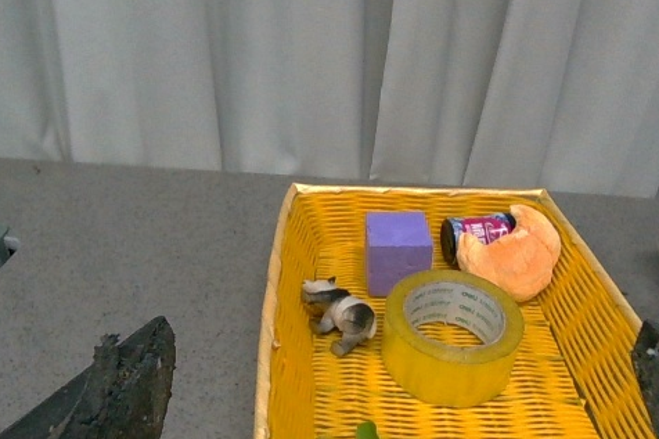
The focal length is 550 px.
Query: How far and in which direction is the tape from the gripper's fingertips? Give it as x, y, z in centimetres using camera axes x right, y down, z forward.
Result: (7.3, 8.4, 30.2)
